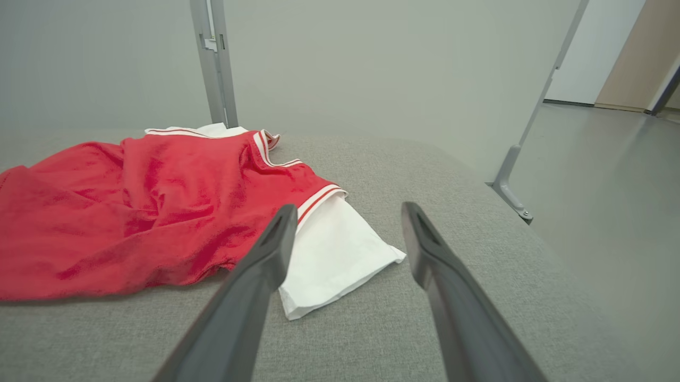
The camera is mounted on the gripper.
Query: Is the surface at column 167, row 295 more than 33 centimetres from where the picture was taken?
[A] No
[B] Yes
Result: A
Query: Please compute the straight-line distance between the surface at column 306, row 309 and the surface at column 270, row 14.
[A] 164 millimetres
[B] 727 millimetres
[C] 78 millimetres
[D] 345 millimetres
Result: B
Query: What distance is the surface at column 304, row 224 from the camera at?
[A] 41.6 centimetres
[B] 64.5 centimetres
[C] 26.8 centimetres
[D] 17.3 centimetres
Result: C
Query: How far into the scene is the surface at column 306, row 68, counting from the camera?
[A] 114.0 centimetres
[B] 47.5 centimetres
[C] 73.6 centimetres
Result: C
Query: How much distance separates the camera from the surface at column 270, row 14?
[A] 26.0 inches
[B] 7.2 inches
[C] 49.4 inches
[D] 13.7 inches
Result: A
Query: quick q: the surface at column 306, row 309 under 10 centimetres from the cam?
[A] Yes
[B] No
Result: B
